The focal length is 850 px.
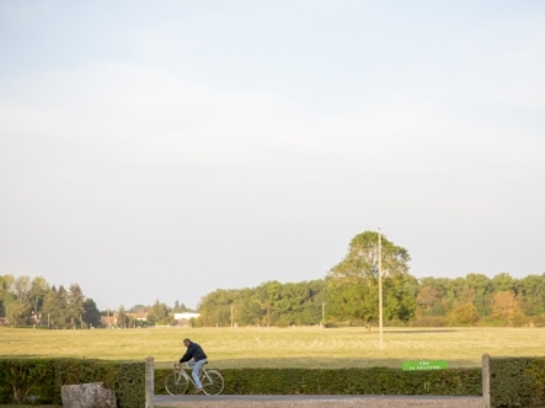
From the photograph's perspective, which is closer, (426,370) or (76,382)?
(76,382)

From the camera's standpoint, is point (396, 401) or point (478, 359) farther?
point (478, 359)

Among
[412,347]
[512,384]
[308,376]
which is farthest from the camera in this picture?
[412,347]

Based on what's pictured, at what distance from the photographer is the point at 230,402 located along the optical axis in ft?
80.8

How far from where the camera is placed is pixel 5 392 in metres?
24.2

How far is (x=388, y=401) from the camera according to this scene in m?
24.2

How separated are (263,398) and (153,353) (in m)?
37.9

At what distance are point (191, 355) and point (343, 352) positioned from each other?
117 feet

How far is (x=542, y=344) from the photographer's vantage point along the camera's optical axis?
6819 cm

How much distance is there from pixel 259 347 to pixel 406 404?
49274 mm

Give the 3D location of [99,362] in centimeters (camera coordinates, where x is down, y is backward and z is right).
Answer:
(411, -2235, -447)

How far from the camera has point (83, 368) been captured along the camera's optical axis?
882 inches

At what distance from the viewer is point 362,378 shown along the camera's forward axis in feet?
91.0

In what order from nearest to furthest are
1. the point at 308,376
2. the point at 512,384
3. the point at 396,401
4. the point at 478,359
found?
the point at 512,384 → the point at 396,401 → the point at 308,376 → the point at 478,359

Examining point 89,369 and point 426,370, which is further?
point 426,370

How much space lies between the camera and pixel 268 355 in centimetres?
5835

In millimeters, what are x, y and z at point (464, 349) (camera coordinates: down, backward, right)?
(10909, -62690, 14362)

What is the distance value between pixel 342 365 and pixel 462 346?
2779cm

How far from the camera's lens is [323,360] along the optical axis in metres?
48.9

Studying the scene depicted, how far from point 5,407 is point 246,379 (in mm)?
8377

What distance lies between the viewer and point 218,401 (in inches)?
1000

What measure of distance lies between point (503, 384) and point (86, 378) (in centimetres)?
1069

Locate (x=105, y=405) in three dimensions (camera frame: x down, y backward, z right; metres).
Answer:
(5.08, -21.66, -4.18)
